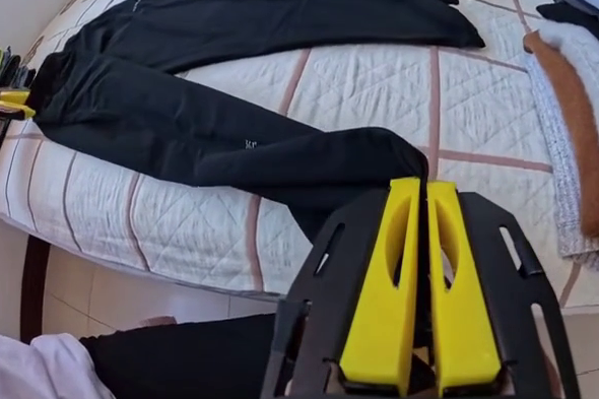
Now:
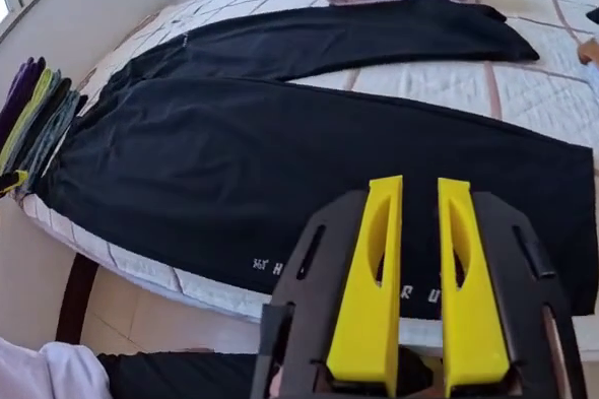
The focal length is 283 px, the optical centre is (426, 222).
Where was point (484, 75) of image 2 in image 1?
[429, 62]
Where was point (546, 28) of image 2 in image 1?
[498, 12]
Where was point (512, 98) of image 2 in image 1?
[451, 88]
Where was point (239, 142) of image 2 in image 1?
[195, 125]
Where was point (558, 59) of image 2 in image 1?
[503, 46]
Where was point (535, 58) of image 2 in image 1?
[480, 45]
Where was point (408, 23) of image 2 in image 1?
[361, 0]
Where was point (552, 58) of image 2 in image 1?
[498, 45]
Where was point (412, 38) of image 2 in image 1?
[363, 17]
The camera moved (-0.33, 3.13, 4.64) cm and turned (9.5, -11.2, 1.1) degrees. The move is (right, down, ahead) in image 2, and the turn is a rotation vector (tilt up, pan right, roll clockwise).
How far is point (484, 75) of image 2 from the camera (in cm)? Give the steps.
In image 1: (429, 62)
Lens distortion: too large to triangulate
Estimated depth ≈ 34.6 cm
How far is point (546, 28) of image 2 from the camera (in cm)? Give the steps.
In image 1: (498, 12)
Lens distortion: too large to triangulate
Estimated depth ≈ 43.7 cm
